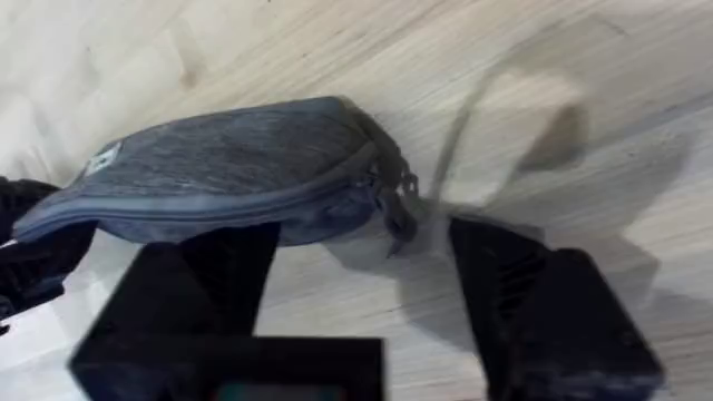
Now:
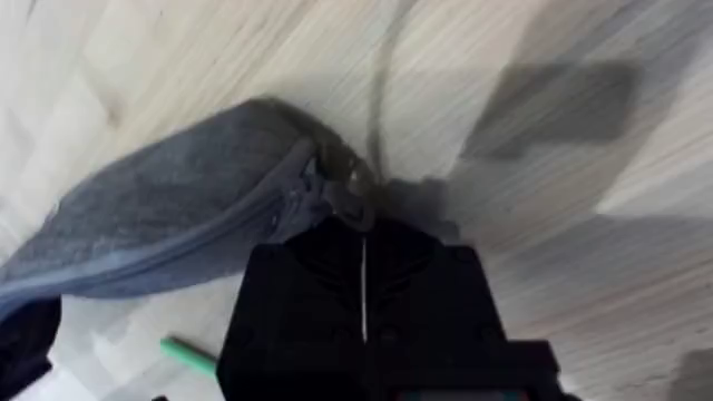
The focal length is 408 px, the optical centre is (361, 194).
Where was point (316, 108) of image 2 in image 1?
[386, 119]
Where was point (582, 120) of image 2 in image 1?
[616, 187]
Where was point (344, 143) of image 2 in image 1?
[401, 156]
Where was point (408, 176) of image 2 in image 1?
[449, 198]
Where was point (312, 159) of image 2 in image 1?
[375, 162]
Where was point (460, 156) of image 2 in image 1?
[503, 192]
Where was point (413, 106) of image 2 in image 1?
[474, 139]
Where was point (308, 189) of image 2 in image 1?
[371, 185]
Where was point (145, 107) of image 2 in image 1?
[223, 78]
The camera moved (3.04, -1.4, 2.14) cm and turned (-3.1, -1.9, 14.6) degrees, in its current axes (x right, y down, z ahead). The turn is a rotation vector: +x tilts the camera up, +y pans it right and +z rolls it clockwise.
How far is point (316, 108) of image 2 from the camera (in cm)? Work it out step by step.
Match in image 1: (386, 119)
Lens distortion: small
Corrected for the turn = (386, 119) rotated by (3.1, 1.9, -14.6) degrees = (377, 90)
Parallax in x = 377 - 316 = 61 px
Pixels from centre = 377 - 361 = 16 px
Depth = (focal length × move right - pixels from centre × move ahead) / parallax = (408 × 3.04 - 16 × 2.14) / 61 = (1240.32 - 34.24) / 61 = 1206.08 / 61 = 19.8 cm
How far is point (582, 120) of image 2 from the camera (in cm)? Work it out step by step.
Match in image 1: (616, 187)
Lens distortion: small
Corrected for the turn = (616, 187) rotated by (3.1, 1.9, -14.6) degrees = (624, 97)
Parallax in x = 624 - 582 = 42 px
Pixels from centre = 624 - 361 = 263 px
Depth = (focal length × move right - pixels from centre × move ahead) / parallax = (408 × 3.04 - 263 × 2.14) / 42 = (1240.32 - 562.82) / 42 = 677.5 / 42 = 16.1 cm
